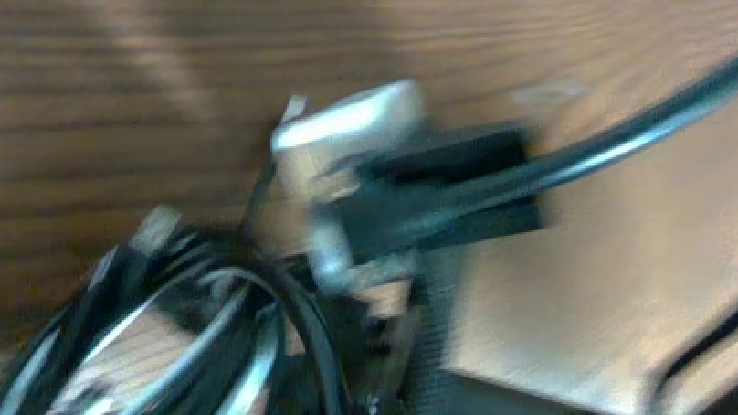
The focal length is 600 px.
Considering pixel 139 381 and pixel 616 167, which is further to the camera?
pixel 616 167

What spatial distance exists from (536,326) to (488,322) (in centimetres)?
5.2

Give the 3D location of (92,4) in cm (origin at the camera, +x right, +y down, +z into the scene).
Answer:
(-9.7, -7.1, 20.4)

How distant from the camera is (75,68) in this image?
0.200 metres

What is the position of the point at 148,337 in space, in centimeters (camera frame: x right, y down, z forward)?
(-8.3, 4.9, 21.9)

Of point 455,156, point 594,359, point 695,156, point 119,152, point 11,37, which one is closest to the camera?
point 455,156

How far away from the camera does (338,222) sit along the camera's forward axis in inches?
4.75

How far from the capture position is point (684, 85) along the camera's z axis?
1.798 ft

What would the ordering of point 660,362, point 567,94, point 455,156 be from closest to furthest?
point 455,156
point 567,94
point 660,362

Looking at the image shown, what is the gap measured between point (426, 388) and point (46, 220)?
14.0cm

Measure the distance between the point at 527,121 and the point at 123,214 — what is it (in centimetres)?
26.1

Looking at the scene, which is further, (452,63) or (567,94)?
(567,94)

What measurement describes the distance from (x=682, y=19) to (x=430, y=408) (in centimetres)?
52.9

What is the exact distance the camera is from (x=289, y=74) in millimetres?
260

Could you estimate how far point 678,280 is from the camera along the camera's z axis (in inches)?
21.74

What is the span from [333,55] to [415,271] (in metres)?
0.176

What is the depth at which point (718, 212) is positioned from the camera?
619 mm

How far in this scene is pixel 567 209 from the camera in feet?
1.371

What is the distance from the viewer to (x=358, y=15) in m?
0.286

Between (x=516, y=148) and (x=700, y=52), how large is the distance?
1.832ft

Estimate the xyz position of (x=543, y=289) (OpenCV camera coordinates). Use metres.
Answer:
(0.116, 0.055, 0.401)

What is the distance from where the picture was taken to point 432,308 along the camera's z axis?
128 millimetres

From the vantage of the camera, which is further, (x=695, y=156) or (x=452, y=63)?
(x=695, y=156)
